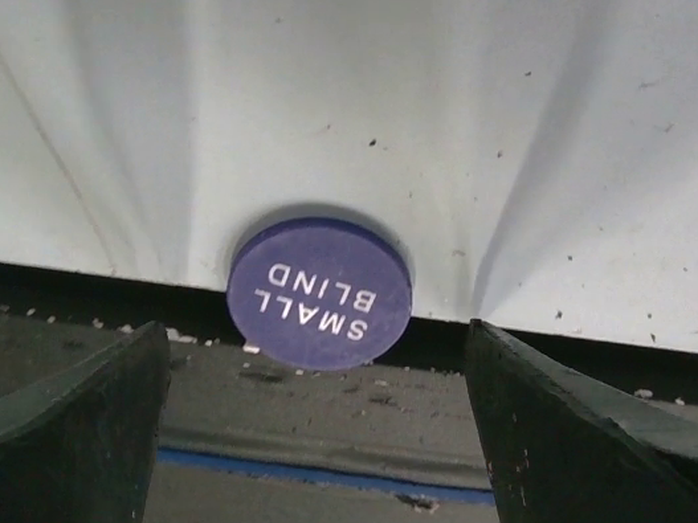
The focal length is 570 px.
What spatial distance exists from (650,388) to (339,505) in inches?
4.42

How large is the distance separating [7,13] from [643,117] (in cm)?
12.8

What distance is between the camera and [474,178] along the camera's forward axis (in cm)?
12.7

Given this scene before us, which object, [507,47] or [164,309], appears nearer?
[507,47]

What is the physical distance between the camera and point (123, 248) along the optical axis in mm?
143

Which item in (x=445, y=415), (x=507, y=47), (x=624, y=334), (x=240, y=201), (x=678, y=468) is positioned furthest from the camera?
(x=445, y=415)

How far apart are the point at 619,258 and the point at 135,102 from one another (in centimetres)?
11.7

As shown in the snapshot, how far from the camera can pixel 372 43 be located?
0.110 metres

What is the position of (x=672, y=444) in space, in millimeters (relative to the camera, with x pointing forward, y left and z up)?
(72, -40, -23)

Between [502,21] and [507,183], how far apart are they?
0.035 m

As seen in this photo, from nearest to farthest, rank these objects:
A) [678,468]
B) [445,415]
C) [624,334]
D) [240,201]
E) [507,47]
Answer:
[678,468] < [507,47] < [240,201] < [624,334] < [445,415]

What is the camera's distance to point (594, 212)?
0.434ft

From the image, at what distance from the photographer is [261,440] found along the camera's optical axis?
188 millimetres

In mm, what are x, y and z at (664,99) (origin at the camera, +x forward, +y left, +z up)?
(115, -62, 32)

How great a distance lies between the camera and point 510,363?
117 millimetres

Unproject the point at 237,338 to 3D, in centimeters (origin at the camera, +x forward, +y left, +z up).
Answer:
(16.1, 3.2, -2.2)

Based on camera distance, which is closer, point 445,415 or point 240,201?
point 240,201

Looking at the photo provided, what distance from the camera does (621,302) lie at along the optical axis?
148 millimetres

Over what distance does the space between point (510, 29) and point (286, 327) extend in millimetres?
88

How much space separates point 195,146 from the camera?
125 millimetres

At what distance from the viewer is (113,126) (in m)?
0.122

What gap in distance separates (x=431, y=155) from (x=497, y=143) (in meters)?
0.014

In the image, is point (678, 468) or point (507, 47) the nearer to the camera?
point (678, 468)
